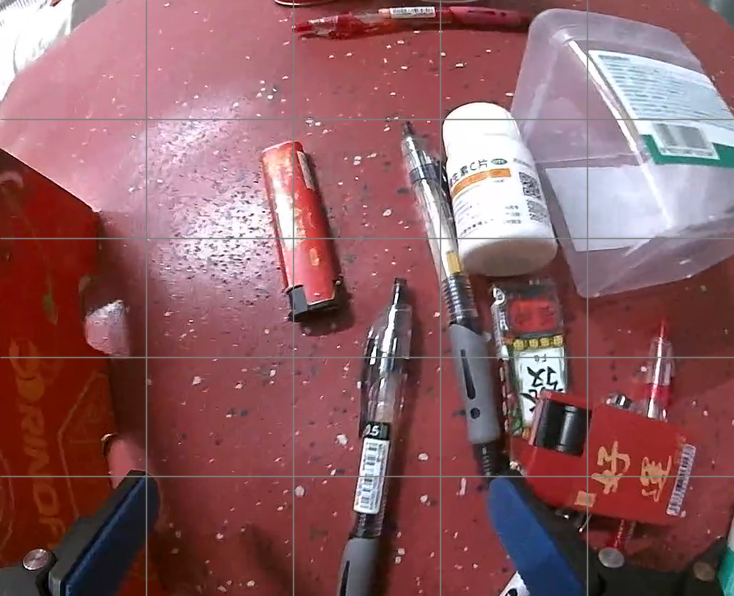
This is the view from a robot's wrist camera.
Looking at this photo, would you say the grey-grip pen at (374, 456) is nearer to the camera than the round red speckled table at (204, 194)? Yes.
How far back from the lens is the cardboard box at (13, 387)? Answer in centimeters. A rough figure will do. That's 9 centimeters.
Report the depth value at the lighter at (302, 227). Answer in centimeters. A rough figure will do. Estimated at 14 centimeters.
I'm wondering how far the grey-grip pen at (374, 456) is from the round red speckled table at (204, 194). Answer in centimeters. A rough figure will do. roughly 13 centimeters
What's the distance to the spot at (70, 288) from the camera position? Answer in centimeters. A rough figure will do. I'd estimate 14 centimeters.
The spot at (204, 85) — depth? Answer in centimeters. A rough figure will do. 19 centimeters.
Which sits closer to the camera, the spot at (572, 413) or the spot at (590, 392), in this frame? The spot at (572, 413), I think.
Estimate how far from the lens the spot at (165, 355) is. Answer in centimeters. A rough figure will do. Roughly 14 centimeters from the viewpoint.
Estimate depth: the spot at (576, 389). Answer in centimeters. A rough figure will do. Roughly 12 centimeters.
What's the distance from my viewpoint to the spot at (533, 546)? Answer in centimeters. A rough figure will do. 7 centimeters or so.
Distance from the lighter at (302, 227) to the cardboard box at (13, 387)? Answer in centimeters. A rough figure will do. It comes to 12 centimeters.
